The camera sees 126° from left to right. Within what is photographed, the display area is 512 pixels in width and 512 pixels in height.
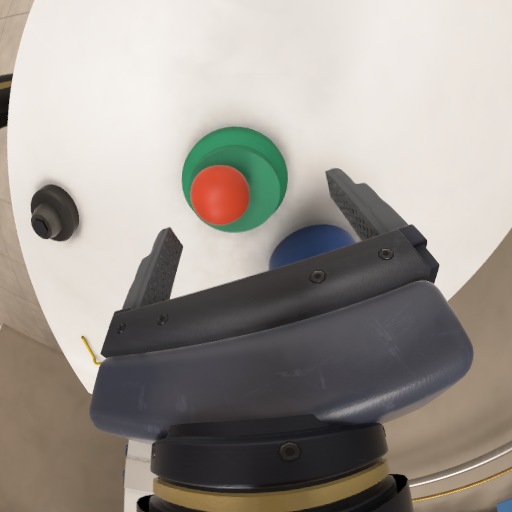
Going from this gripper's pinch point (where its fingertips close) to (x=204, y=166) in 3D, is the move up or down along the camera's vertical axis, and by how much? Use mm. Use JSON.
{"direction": "up", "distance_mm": 38}

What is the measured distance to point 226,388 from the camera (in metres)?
0.046

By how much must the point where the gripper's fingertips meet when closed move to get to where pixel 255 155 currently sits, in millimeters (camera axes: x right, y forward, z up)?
(5, 13, 45)

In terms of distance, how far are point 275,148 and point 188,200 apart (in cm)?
9.1

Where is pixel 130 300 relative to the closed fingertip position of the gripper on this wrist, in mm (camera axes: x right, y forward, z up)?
(-59, -47, -53)

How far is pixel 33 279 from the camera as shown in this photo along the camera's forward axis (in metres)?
0.288

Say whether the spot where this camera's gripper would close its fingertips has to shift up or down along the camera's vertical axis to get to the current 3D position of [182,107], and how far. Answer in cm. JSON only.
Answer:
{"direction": "up", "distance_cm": 10.0}

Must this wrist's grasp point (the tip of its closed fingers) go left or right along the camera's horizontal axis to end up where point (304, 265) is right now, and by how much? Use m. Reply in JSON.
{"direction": "right", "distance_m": 0.019}

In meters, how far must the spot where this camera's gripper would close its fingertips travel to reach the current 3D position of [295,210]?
0.107

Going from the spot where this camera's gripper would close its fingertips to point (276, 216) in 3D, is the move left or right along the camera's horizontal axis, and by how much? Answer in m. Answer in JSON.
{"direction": "right", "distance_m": 0.027}

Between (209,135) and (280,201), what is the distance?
3.47 inches

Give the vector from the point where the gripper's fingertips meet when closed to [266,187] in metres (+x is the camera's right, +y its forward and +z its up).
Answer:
(0.014, 0.031, 0.025)

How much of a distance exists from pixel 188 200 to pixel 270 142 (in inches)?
3.56

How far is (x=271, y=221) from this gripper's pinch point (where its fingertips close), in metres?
0.104

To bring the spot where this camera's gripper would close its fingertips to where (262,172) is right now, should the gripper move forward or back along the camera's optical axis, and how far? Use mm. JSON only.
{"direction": "forward", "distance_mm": 22}

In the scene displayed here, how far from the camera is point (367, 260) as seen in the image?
59 mm

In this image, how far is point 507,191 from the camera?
224mm

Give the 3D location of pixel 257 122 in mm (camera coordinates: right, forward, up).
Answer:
(1, 185, 119)

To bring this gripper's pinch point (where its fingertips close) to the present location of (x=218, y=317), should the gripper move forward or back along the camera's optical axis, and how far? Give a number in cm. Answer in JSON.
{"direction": "back", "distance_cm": 8.9}

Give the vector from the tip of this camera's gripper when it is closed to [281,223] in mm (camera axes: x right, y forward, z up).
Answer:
(33, 103, 5)
